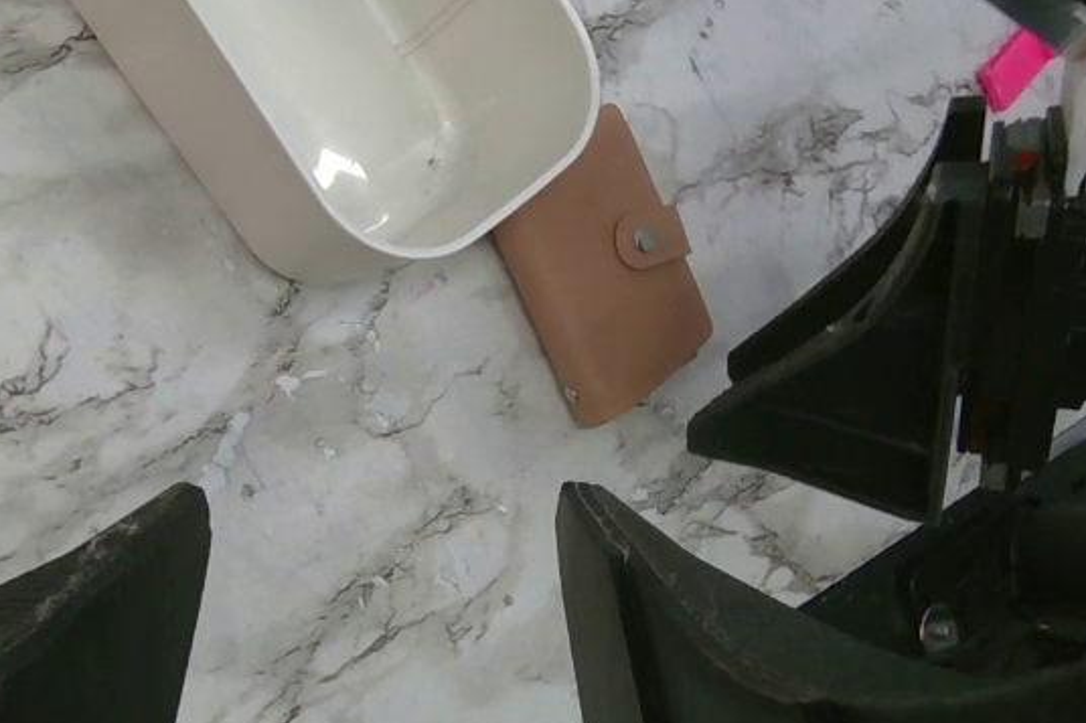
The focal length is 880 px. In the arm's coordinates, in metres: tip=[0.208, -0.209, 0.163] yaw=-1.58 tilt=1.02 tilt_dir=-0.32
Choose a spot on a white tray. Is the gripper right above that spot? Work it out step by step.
White tray: pixel (191, 138)
Where the gripper would land: (194, 483)
Error right in the picture: about -0.009 m
Error up in the picture: about 0.104 m
Picture right, in the arm's axes = (cos(yaw), sin(yaw)) = (cos(-1.58), sin(-1.58)) = (-0.009, -1.000)
Picture up, in the arm's axes = (-sin(yaw), cos(yaw)) = (1.000, -0.009)
Move = error right * picture right + error up * picture up = -0.009 * (-0.009, -1.000) + 0.104 * (1.000, -0.009) = (0.104, 0.008) m
Goal = tip + move = (0.208, -0.209) + (0.104, 0.008) = (0.312, -0.201) m
Distance to move = sqrt(0.104^2 + 0.008^2) = 0.104 m
Lined up (within 0.02 m)? 0.104 >= 0.02, so no
